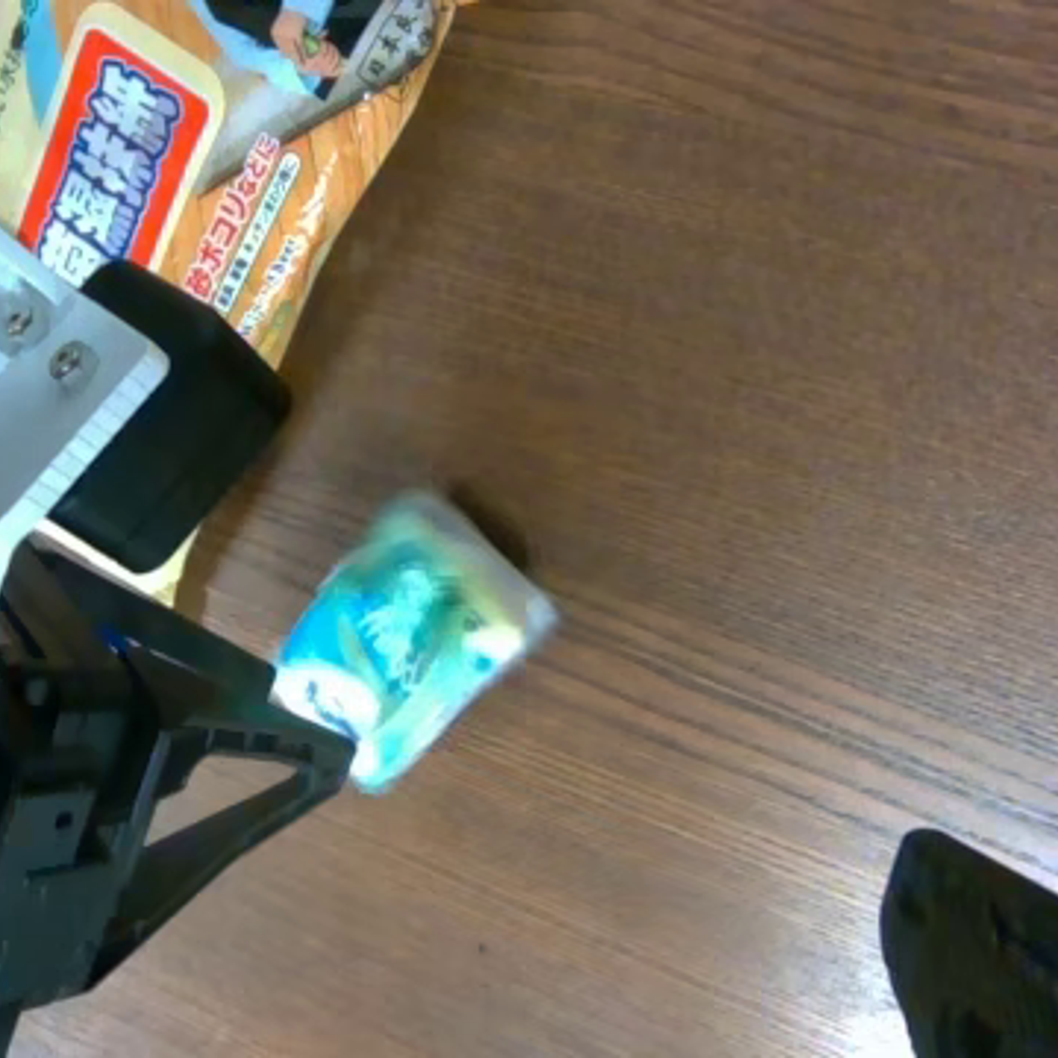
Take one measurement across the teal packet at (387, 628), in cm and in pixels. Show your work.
True span ≈ 5.2 cm
Opposite edges: (333, 574), (466, 707)
Span in pixels = sqrt((466 - 333)^2 + (707 - 574)^2) = 188 px
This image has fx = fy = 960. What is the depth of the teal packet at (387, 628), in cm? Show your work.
Distance = focal length * true span / span in pixels = 960 * 5.2 / 188 = 26.6 cm
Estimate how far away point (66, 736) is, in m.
0.153
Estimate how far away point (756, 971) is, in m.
0.278
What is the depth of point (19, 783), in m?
0.138
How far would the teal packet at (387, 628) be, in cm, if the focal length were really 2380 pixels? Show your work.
Distance = focal length * true span / span in pixels = 2380 * 5.2 / 188 = 65.8 cm
